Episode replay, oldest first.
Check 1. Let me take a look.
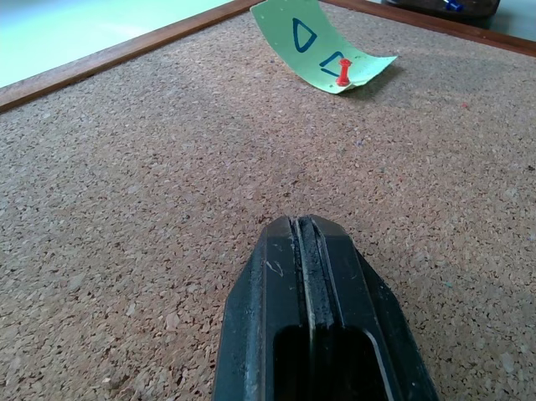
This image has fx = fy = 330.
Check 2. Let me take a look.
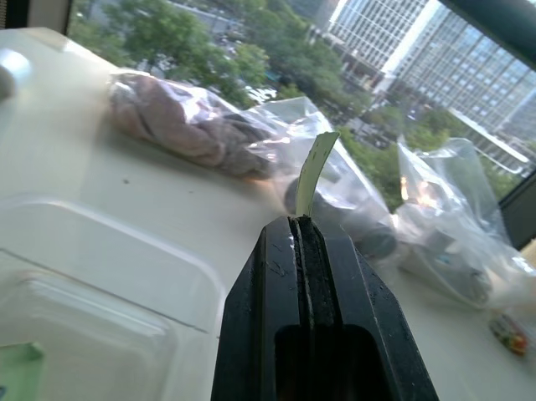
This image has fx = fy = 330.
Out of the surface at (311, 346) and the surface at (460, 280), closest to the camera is the surface at (311, 346).
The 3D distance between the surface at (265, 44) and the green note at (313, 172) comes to 69.8 cm.
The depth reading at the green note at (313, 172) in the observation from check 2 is 10.4 cm.
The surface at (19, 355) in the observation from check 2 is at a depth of 17.8 cm.
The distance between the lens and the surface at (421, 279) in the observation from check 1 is 10.1 cm.
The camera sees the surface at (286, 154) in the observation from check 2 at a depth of 39.6 cm.
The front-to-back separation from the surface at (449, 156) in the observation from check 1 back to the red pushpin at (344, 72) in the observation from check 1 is 3.4 cm.
